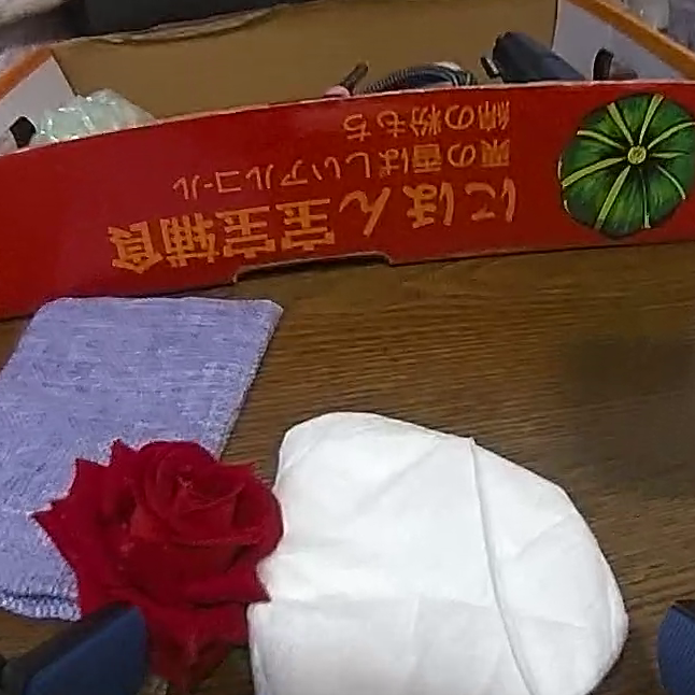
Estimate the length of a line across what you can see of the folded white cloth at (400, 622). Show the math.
Physical span ≈ 8.1 cm
Edge pixels: (248, 616), (627, 631)
Span in the image = √((627 - 248)² + (631 - 616)²) = 379 px
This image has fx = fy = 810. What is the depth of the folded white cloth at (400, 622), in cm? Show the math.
Distance = focal length × physical span / span in the image = 810 × 8.1 / 379 = 17.3 cm
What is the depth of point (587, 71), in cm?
41.8
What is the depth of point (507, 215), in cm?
29.9
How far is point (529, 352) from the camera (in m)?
0.263
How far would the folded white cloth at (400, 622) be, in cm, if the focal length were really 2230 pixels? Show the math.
Distance = focal length × physical span / span in the image = 2230 × 8.1 / 379 = 47.7 cm
